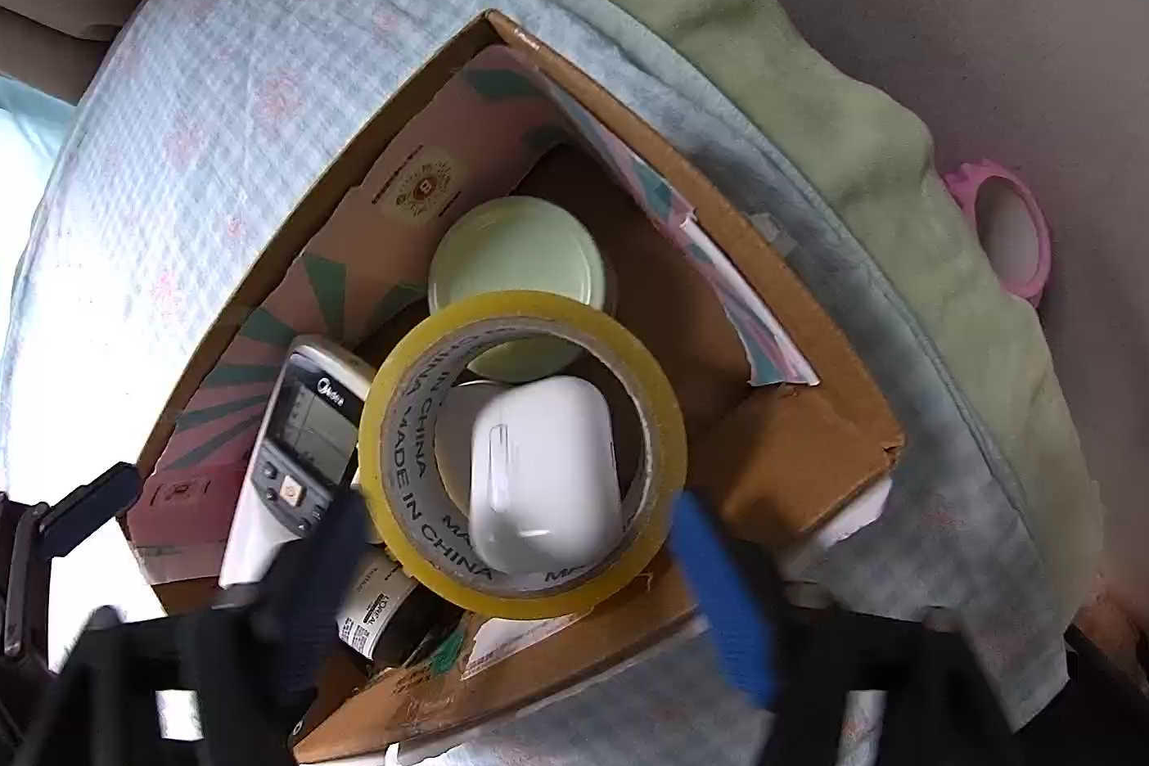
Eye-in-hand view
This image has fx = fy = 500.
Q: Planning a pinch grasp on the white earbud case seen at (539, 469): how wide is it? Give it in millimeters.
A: 43 mm
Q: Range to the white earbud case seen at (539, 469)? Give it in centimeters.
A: Roughly 14.3 cm from the viewpoint.
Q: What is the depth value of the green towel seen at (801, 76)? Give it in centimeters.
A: Roughly 19.0 cm.
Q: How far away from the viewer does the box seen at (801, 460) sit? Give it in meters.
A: About 0.123 m from the camera.
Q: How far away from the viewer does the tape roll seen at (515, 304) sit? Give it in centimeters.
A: 13.6 cm, roughly.
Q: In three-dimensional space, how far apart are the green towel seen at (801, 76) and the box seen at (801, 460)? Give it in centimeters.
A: 19.3 cm
